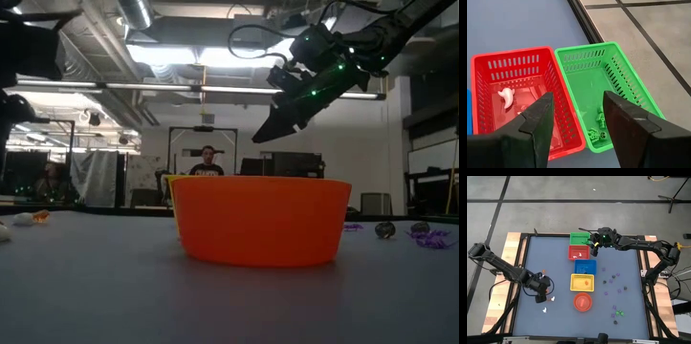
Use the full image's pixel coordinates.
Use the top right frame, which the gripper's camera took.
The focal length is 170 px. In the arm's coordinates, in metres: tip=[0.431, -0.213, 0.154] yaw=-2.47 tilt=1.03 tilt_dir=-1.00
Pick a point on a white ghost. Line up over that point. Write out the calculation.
White ghost: pixel (507, 97)
Going straight down, the gripper lands at: (549, 156)
Error right in the picture ≈ -0.067 m
Error up in the picture ≈ 0.075 m
Picture right, in the arm's axes = (cos(yaw), sin(yaw)) = (cos(-2.47), sin(-2.47)) = (-0.783, -0.622)
Picture up, in the arm's axes = (-sin(yaw), cos(yaw)) = (0.622, -0.783)
Move = error right × picture right + error up × picture up = -0.067 × (-0.783, -0.622) + 0.075 × (0.622, -0.783) = (0.099, -0.017) m
New position = tip + move = (0.431, -0.213) + (0.099, -0.017) = (0.530, -0.230) m
Distance to move = √(0.099² + (-0.017)²) = 0.100 m
Lined up already (within 0.02 m)? 0.100 ≥ 0.02, so no
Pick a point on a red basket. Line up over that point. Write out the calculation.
Red basket: pixel (520, 97)
Going straight down, the gripper lands at: (549, 156)
Error right in the picture ≈ -0.050 m
Error up in the picture ≈ 0.083 m
Picture right, in the arm's axes = (cos(yaw), sin(yaw)) = (cos(-2.47), sin(-2.47)) = (-0.783, -0.622)
Picture up, in the arm's axes = (-sin(yaw), cos(yaw)) = (0.622, -0.783)
Move = error right × picture right + error up × picture up = -0.050 × (-0.783, -0.622) + 0.083 × (0.622, -0.783) = (0.091, -0.034) m
New position = tip + move = (0.431, -0.213) + (0.091, -0.034) = (0.522, -0.247) m
Distance to move = √(0.091² + (-0.034)²) = 0.097 m
Lined up already (within 0.02 m)? 0.097 ≥ 0.02, so no
